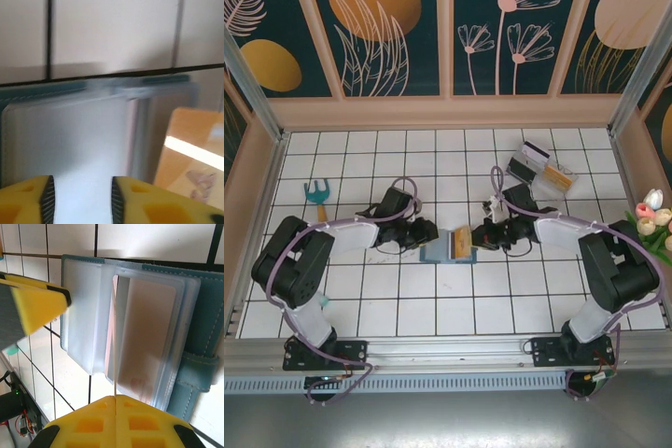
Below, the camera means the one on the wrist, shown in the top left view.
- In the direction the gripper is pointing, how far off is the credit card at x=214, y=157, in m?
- 0.033 m
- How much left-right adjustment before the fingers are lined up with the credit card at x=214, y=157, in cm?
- right 6.8 cm
